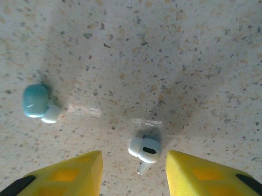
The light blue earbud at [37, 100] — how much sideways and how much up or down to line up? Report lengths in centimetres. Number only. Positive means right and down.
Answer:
(-5.9, -2.9)
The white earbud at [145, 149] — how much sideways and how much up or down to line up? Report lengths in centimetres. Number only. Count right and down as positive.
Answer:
(0.7, 0.0)
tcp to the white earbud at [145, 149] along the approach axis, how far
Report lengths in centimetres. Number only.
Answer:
0.7
